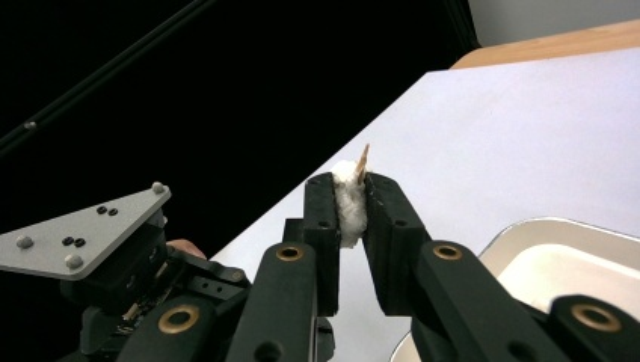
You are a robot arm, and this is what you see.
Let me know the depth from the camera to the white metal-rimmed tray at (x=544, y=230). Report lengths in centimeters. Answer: ~20 centimeters
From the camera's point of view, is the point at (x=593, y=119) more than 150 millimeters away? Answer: yep
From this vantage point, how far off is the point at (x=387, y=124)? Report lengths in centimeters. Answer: ~50 centimeters
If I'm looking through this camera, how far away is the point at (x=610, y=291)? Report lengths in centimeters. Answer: ~17 centimeters
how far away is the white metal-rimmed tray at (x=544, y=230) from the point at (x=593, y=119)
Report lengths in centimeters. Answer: ~13 centimeters
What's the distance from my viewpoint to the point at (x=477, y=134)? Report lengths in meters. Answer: ~0.34 meters
